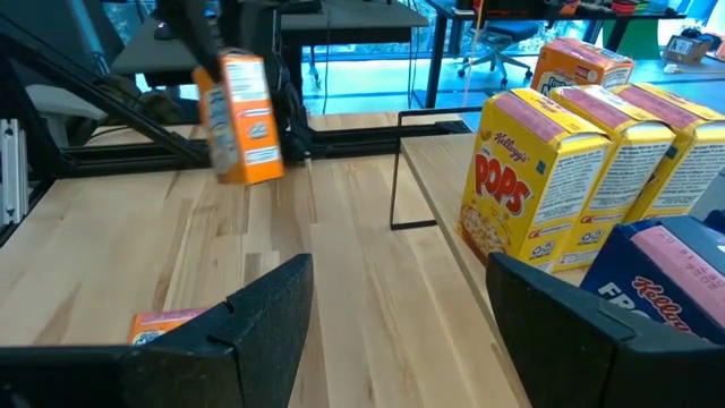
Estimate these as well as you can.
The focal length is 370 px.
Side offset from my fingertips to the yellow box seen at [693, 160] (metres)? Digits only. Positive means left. -0.189
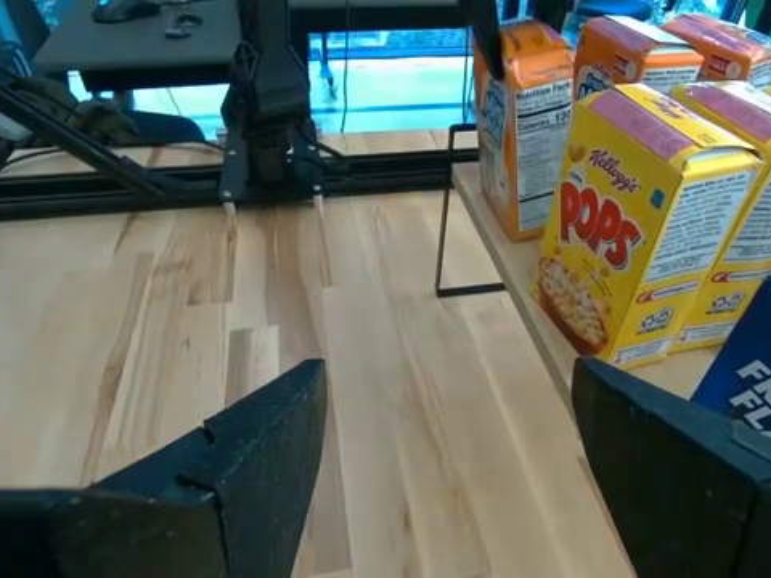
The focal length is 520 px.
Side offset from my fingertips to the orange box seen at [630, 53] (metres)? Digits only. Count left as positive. -0.118
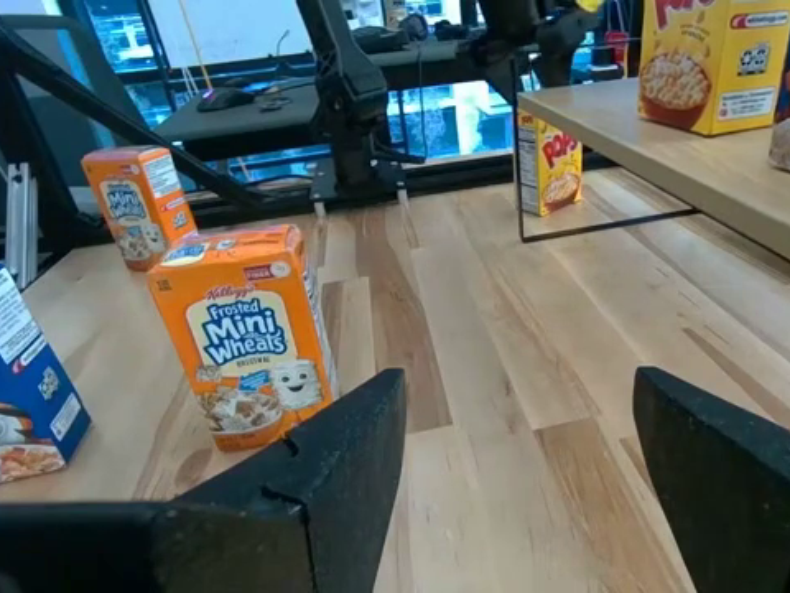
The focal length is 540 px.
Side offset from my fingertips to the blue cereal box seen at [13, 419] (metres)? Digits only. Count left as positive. 0.270
